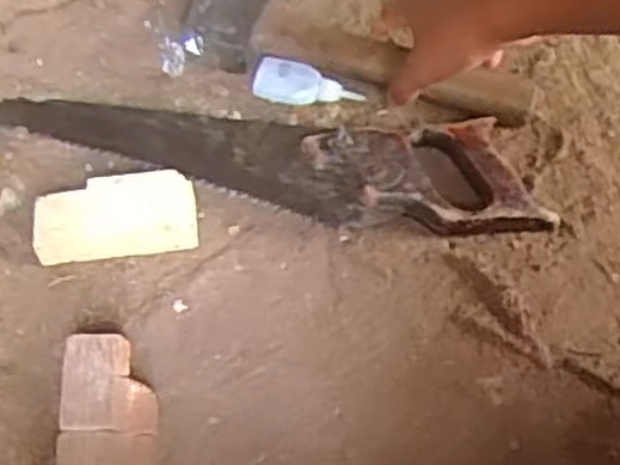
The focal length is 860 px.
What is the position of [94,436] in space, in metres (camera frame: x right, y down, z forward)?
(-0.118, 0.112, 0.470)

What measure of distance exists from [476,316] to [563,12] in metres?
0.201

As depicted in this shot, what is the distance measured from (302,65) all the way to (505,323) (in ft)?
0.791

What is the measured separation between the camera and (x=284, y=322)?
55.7 cm

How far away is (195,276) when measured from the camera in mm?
566

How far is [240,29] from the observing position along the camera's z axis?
0.633m

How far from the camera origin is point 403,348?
550mm

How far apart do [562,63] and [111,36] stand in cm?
35.1

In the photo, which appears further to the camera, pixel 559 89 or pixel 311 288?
pixel 559 89

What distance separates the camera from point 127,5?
0.650 metres

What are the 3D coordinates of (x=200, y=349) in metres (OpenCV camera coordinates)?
(-0.069, 0.074, 0.543)

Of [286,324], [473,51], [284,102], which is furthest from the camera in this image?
[284,102]

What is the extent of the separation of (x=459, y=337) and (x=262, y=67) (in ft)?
0.816

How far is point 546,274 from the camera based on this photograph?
0.584 m

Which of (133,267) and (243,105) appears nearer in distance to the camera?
(133,267)

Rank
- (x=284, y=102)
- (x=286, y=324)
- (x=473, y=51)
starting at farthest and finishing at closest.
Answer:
(x=284, y=102)
(x=286, y=324)
(x=473, y=51)

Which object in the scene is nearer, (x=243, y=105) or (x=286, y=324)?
(x=286, y=324)

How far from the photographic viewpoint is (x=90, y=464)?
0.463m

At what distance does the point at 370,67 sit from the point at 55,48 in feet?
0.768

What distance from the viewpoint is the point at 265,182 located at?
1.938 ft

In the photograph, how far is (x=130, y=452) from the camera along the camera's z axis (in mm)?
475

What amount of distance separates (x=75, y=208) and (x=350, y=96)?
0.721ft

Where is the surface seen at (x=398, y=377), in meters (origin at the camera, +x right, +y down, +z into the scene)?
(0.055, 0.090, 0.537)
